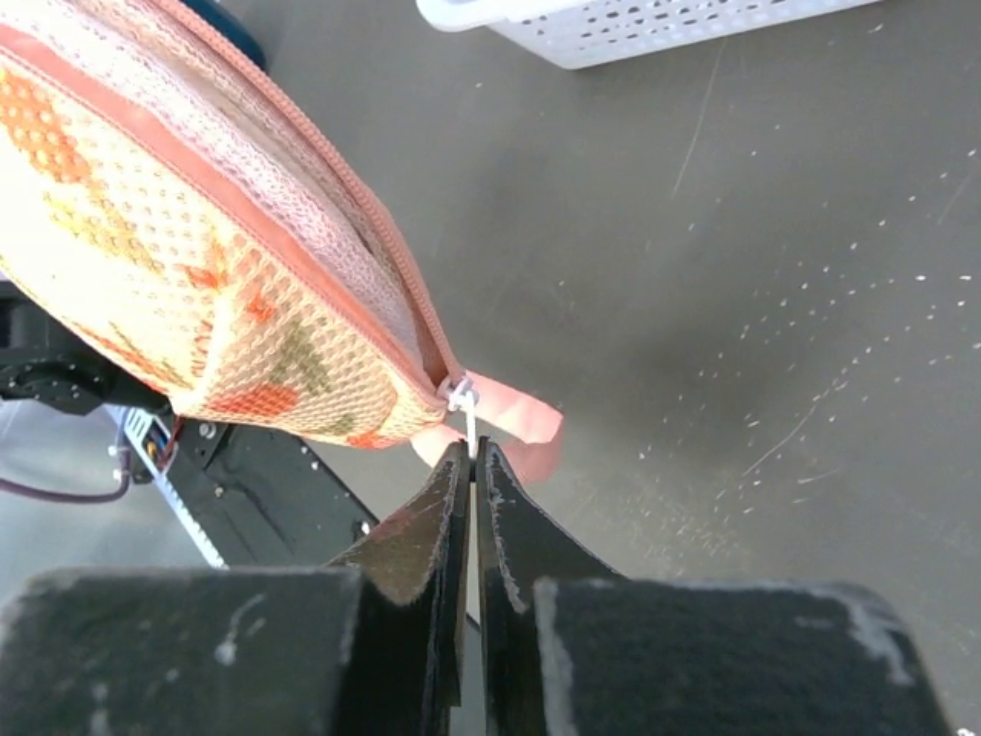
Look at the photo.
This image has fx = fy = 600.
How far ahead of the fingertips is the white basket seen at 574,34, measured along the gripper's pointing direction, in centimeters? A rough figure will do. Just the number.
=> 27
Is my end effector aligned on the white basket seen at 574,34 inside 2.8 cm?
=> no
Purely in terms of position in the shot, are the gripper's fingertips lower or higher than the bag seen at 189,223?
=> lower
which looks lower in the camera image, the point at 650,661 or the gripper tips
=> the point at 650,661
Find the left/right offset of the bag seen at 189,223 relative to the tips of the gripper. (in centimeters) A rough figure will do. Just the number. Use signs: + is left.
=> 6
